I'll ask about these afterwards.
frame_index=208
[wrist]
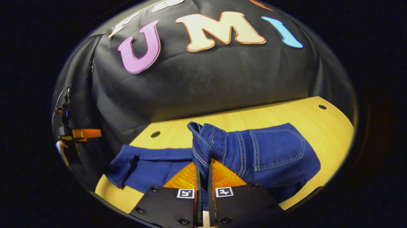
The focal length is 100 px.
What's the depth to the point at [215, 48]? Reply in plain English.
Close to 14.0 inches.

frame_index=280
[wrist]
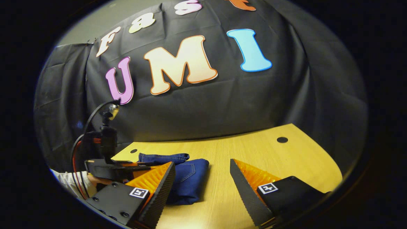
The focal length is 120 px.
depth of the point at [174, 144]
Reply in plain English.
Somewhere near 24.7 inches.

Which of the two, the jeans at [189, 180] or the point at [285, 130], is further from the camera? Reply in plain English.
The point at [285, 130] is the more distant one.

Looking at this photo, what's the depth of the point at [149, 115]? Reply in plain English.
It's about 24.4 inches away.

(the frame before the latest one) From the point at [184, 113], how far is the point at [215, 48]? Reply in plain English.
Roughly 18.2 inches.

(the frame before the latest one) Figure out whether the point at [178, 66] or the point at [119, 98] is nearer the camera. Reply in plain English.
The point at [178, 66] is in front.

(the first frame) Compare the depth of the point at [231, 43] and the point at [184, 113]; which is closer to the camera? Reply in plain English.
The closer one is the point at [231, 43].

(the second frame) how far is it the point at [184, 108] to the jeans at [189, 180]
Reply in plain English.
It comes to 15.5 inches.

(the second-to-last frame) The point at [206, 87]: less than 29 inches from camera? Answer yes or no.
Yes.

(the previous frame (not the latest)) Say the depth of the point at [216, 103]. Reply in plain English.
About 22.7 inches.

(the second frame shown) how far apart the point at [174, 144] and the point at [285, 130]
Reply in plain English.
They're about 25.2 inches apart.

